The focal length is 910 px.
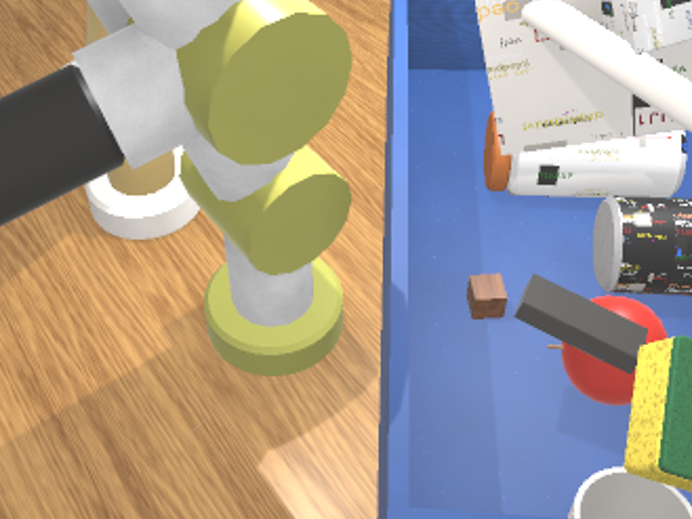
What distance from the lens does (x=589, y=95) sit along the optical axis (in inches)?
27.03

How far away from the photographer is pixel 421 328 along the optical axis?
70.9 centimetres

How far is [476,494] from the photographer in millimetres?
619

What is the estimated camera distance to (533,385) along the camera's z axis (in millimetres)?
676

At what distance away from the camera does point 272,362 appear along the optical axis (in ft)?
2.177

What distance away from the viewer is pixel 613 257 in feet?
2.258

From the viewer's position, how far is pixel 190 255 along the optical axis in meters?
0.760
